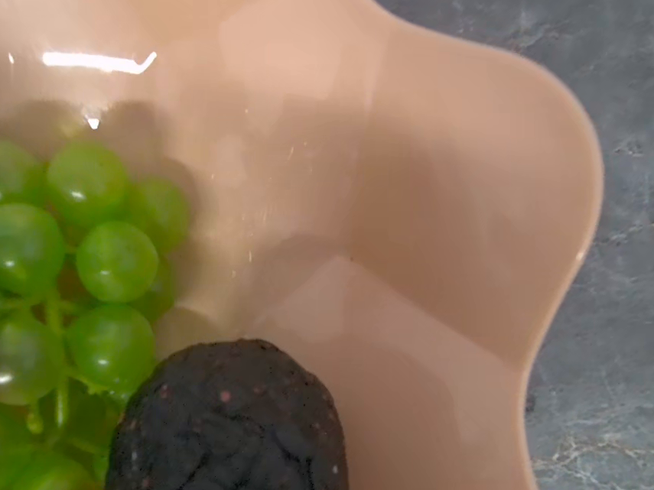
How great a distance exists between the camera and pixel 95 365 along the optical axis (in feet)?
0.36

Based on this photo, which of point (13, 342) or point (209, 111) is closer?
point (13, 342)

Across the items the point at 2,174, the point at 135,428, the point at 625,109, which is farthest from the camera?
the point at 625,109

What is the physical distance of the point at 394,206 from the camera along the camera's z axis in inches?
4.73

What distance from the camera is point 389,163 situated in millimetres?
118

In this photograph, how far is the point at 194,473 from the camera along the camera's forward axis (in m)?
0.08

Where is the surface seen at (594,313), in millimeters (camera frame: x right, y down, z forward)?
(82, 21, 168)

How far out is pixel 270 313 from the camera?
13.8 centimetres

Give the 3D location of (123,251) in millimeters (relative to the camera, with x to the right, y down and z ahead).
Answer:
(-46, 2, 112)

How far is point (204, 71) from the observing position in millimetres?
129

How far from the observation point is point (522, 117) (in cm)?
10.0

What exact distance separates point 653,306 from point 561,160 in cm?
10.0

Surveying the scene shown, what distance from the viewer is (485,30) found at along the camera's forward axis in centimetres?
17.4

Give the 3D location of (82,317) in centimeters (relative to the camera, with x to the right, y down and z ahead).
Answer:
(-5.6, 1.6, 11.1)

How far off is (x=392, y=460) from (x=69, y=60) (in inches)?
4.84

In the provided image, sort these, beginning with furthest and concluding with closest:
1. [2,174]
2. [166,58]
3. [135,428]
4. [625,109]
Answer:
[625,109] → [166,58] → [2,174] → [135,428]

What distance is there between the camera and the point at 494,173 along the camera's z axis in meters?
0.10

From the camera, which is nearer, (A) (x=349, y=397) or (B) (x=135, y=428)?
(B) (x=135, y=428)

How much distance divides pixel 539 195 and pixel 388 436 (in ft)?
0.20

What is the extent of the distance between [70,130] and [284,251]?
0.07 meters

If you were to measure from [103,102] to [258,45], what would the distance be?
0.149 feet

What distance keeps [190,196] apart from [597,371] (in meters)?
0.13

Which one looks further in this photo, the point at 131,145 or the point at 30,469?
the point at 131,145
